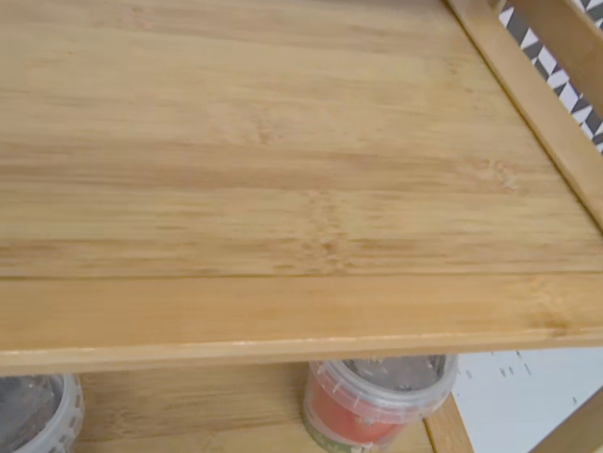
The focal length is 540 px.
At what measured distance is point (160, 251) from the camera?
14.4 cm

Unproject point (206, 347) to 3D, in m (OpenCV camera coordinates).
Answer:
(-0.022, 0.027, 0.123)

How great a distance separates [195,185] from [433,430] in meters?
0.21

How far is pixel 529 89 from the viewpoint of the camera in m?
0.25

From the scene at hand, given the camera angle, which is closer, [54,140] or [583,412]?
[54,140]

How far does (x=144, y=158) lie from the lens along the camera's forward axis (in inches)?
6.64

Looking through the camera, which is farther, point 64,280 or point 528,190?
point 528,190

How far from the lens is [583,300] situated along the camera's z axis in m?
0.17

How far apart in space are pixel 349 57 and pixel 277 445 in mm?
174

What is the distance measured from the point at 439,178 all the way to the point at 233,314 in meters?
0.10

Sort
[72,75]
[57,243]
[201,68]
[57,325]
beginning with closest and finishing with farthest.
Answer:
[57,325] → [57,243] → [72,75] → [201,68]

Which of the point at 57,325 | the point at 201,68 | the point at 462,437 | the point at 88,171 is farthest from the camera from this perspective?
the point at 462,437

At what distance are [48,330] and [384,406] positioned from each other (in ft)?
0.50

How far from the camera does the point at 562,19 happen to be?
0.28 meters

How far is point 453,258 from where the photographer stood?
17.0 centimetres

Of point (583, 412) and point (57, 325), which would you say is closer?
point (57, 325)

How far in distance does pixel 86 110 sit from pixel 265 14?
10.6cm

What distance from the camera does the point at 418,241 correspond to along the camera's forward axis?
17.2 cm

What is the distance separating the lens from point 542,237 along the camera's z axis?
0.19m

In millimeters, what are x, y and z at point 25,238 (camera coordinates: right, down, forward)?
(-70, 3, 135)

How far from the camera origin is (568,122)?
24.0 centimetres

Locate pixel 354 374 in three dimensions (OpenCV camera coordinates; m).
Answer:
(0.023, 0.060, 0.228)
